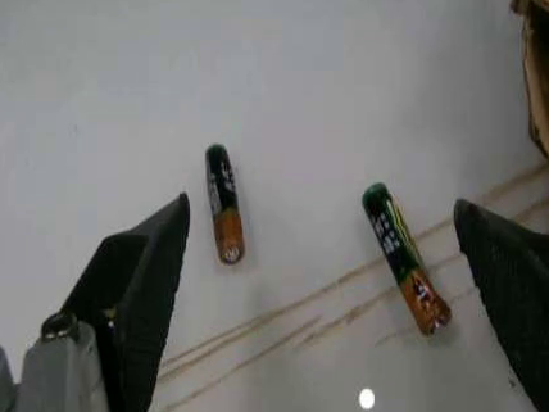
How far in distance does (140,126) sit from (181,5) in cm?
7.3

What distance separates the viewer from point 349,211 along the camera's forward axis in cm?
14.6

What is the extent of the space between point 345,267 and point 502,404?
0.05 m

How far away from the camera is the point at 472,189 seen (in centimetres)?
13.7

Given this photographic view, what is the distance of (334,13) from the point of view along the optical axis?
201mm

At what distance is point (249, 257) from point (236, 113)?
5.9 centimetres

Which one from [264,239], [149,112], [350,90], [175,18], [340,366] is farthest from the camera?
[175,18]

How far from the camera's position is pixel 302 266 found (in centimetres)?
14.1

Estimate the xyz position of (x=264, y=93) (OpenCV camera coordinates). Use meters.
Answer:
(-0.004, -0.038, 0.188)

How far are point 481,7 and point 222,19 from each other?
0.415 feet

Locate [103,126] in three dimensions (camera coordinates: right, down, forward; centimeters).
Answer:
(-8.5, -3.0, 20.8)

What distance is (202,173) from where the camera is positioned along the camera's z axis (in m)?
0.17

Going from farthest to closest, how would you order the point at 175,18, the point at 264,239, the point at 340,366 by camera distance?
the point at 175,18 → the point at 264,239 → the point at 340,366

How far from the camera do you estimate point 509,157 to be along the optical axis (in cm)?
13.9

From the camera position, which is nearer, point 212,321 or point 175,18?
point 212,321

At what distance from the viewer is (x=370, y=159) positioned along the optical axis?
0.15m

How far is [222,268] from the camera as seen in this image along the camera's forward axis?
14.9 cm

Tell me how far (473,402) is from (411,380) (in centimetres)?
1.6

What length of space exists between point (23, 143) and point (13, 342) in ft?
0.31

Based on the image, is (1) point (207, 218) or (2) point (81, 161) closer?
(1) point (207, 218)

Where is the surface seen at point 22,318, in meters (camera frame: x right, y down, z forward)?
(-0.099, 0.033, 0.162)

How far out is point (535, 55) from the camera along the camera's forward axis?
0.12m
